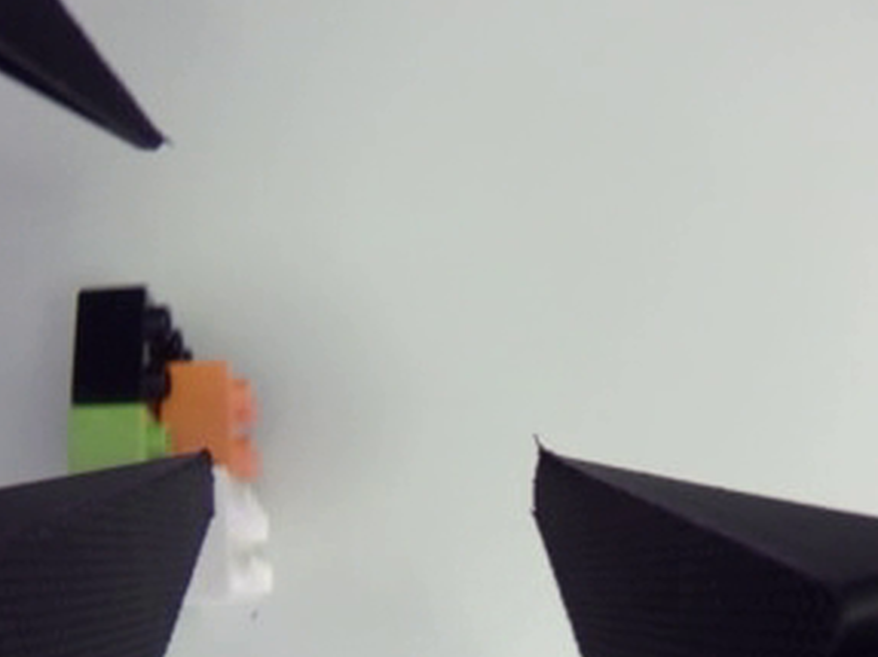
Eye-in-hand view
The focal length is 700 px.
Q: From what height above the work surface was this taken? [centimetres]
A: 22.0
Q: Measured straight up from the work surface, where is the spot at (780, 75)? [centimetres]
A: 0.0
